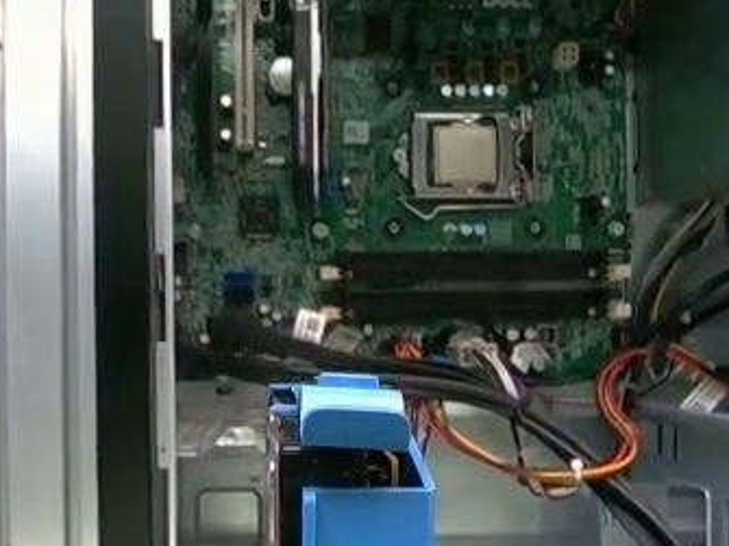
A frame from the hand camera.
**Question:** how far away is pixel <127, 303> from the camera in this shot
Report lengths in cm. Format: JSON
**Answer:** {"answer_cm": 29.3}

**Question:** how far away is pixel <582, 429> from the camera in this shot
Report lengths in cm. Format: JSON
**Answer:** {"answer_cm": 47.2}

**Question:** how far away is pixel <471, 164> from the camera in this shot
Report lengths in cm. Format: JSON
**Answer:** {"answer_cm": 46.3}

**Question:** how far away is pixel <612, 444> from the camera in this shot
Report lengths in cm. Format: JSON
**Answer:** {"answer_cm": 47.2}

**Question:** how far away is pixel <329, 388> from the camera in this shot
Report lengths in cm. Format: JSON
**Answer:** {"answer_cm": 14.2}

